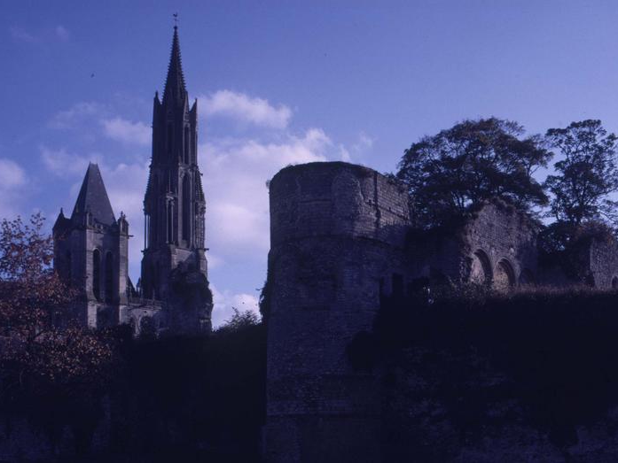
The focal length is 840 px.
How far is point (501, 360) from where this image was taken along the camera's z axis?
65.3 ft

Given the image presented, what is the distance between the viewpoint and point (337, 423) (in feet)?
66.9

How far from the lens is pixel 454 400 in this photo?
20.2 metres

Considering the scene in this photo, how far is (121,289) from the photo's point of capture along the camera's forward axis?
3087 inches

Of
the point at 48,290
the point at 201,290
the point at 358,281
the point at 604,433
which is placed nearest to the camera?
the point at 604,433

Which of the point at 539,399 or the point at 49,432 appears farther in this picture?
the point at 49,432

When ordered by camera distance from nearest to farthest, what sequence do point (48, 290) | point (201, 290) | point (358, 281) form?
point (358, 281) → point (48, 290) → point (201, 290)

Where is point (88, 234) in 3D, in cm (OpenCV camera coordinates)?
(-2026, 24, 7687)

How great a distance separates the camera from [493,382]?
19.8 metres

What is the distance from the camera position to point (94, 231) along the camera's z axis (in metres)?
77.9

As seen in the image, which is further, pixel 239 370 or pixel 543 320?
pixel 239 370

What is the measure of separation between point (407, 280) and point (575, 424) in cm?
641

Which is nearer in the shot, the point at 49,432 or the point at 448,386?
the point at 448,386

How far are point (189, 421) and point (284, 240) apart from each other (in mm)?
7100

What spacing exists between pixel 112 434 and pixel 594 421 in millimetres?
15809

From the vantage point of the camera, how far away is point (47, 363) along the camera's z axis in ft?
82.9

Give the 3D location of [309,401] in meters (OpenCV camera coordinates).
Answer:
(0.00, 4.16, 20.58)

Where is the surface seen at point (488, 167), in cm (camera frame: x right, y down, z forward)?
(773, -274, 3626)

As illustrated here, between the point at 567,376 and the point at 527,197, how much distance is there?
1878 cm

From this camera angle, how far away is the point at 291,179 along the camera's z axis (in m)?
22.4

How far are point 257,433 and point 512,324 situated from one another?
7884mm

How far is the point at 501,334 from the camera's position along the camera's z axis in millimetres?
20125

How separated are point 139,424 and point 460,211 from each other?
13.3 metres
